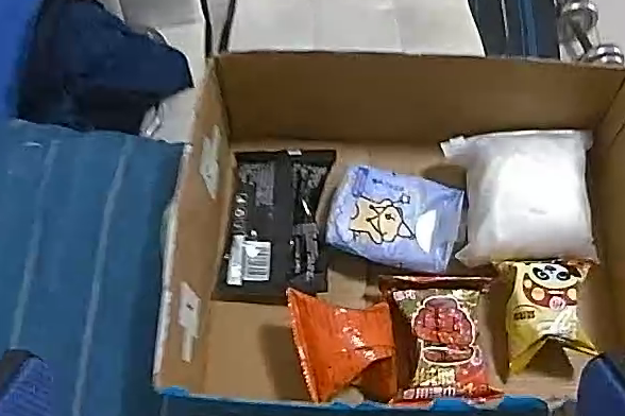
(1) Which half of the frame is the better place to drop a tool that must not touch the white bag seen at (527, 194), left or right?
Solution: left
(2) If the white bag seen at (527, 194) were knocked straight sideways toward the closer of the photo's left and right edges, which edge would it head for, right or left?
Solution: right
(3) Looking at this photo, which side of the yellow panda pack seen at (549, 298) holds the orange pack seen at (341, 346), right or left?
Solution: left
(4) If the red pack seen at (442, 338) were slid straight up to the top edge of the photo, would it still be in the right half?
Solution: yes
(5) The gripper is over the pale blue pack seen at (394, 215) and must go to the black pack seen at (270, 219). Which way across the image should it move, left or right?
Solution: left
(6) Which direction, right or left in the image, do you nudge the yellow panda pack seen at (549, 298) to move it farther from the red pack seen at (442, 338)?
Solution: right
